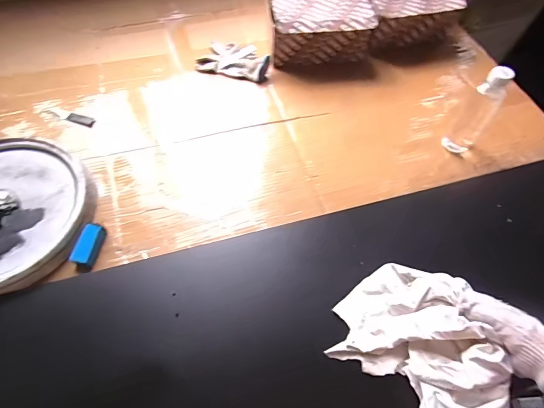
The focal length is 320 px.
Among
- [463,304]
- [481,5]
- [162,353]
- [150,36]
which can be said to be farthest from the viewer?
[481,5]

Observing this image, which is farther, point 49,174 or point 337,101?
point 337,101

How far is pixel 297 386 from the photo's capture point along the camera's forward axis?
58.9 cm

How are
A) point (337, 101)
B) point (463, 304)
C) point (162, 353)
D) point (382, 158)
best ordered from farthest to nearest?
point (337, 101) > point (382, 158) > point (162, 353) > point (463, 304)

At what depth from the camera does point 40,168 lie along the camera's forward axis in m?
0.59

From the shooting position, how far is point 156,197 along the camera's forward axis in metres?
0.61

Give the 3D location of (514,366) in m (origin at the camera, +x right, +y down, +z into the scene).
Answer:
(0.310, 0.208, 0.414)

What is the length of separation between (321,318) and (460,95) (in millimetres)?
541

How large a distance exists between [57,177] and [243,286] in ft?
1.30

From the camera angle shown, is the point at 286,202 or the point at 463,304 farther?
the point at 286,202

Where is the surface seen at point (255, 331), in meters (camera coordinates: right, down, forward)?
(-0.031, 0.241, 0.613)

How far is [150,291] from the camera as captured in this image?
544mm

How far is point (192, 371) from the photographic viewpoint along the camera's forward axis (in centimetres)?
53.7

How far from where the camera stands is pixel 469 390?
0.42m

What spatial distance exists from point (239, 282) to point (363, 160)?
0.36 meters

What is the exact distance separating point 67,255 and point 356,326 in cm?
46.9

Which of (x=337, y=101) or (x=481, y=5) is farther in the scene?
(x=481, y=5)

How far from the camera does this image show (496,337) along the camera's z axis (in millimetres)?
420

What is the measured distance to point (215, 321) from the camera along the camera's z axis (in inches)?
23.21

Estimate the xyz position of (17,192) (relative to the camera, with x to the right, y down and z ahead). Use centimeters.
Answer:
(-44.4, -2.0, 56.4)

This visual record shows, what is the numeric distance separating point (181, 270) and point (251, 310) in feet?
0.51

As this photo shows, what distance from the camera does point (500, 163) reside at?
0.70 metres

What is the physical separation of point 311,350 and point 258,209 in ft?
0.94
